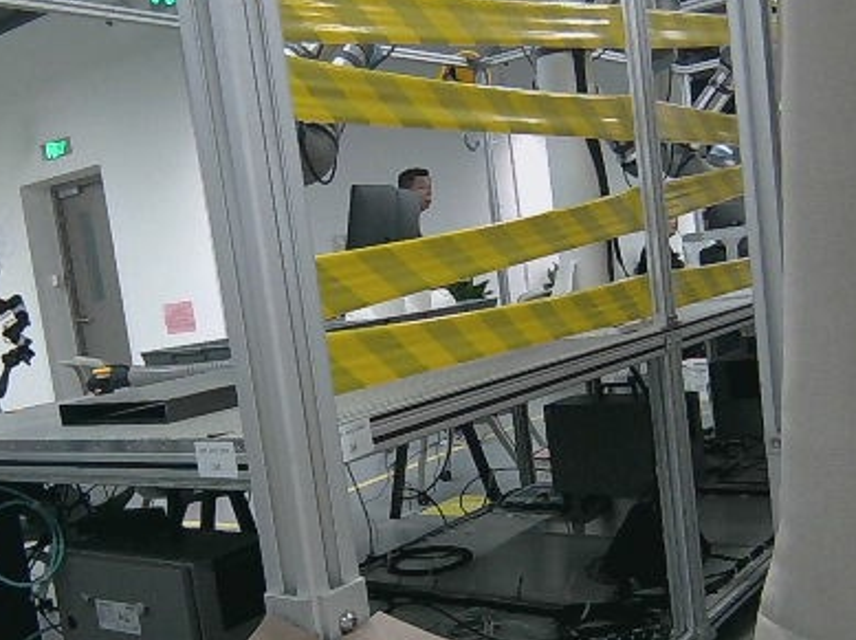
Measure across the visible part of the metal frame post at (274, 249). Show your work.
Actual size ≈ 3.8 cm
Edges: (218, 258), (309, 244)
Size in the image = √((309 − 218)² + (258 − 244)²) = 92 px
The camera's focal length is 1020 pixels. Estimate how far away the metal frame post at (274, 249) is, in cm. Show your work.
Depth = focal length × actual size ÷ size in the image = 1020 × 3.8 ÷ 92 = 42.1 cm
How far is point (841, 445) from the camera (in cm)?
86.4
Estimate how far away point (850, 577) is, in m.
0.871
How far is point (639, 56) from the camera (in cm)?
208.6
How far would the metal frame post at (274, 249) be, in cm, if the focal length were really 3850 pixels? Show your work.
Depth = focal length × actual size ÷ size in the image = 3850 × 3.8 ÷ 92 = 159.0 cm
